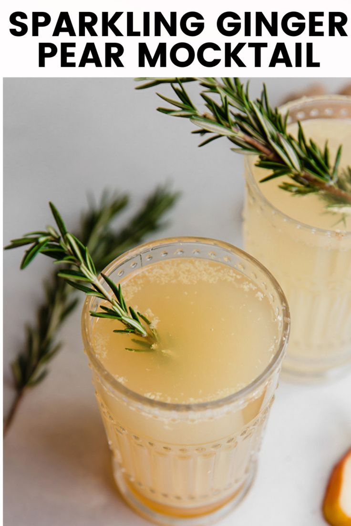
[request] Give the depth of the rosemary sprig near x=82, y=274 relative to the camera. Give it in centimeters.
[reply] The camera is 39.7 cm from the rosemary sprig near x=82, y=274.
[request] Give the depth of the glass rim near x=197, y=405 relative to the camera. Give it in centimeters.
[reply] The camera is 37.9 cm from the glass rim near x=197, y=405.
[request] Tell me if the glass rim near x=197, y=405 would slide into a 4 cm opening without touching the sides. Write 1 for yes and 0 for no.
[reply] 0
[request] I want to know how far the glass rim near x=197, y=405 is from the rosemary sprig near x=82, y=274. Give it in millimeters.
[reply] Around 69 mm, point to point.
